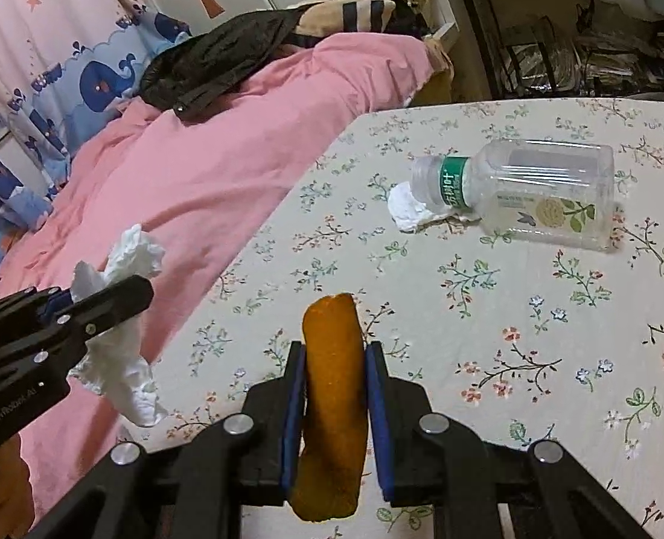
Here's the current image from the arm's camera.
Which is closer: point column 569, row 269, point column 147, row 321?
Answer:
Point column 569, row 269
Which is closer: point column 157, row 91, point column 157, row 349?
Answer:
Point column 157, row 349
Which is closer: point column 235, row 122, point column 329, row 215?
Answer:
Point column 329, row 215
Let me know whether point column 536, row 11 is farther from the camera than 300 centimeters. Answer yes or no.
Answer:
No
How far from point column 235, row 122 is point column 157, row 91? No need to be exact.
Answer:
80 centimeters
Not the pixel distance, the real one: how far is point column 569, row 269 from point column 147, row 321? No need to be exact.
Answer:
36 centimeters
